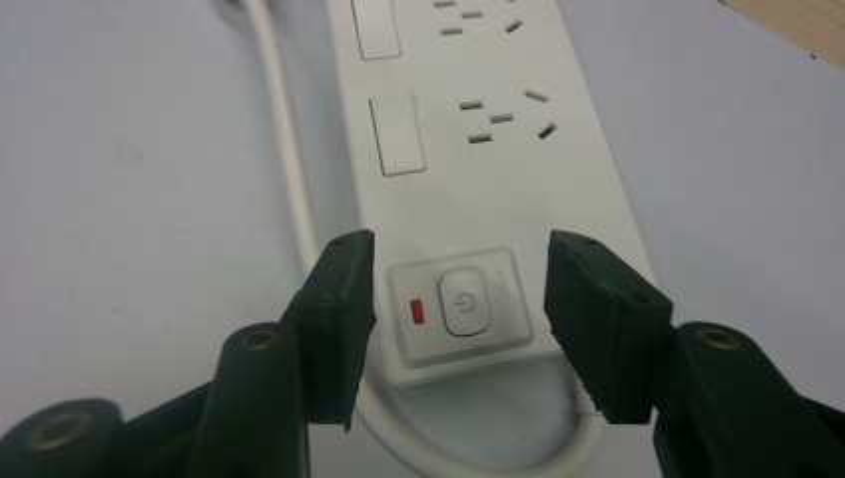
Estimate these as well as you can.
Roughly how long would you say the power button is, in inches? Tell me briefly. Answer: Probably 0.7 in.
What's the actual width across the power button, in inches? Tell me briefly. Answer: 0.5 in or so.
